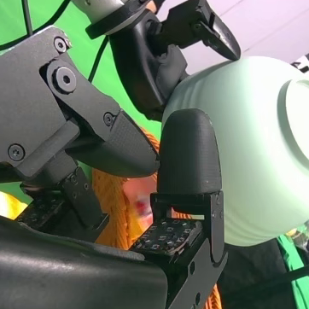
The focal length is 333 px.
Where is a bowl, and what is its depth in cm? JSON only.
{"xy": [270, 143], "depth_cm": 27.0}
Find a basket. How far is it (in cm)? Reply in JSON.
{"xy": [120, 199], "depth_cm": 37.2}
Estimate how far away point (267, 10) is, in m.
2.476
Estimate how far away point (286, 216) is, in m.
0.294
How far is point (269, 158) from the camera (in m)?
0.270
